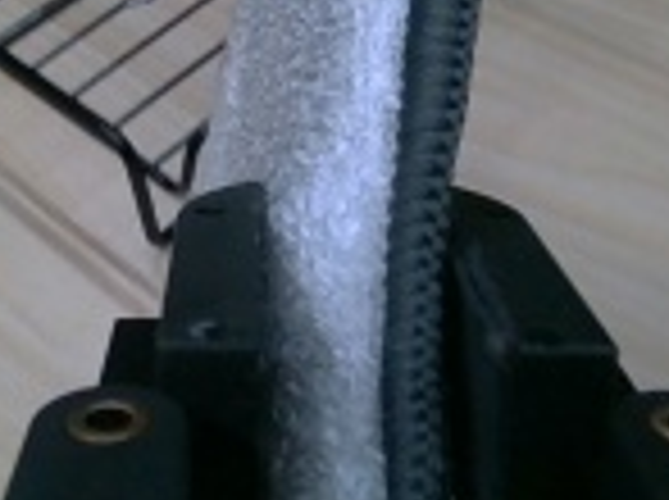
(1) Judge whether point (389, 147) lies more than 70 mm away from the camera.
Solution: yes
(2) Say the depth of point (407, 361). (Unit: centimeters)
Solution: approximately 8.4 cm
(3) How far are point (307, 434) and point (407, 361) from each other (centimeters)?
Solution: approximately 1.1 cm
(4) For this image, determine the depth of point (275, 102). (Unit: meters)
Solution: approximately 0.116 m
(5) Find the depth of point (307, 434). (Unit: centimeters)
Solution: approximately 8.5 cm
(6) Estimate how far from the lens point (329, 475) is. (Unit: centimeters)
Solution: approximately 8.3 cm
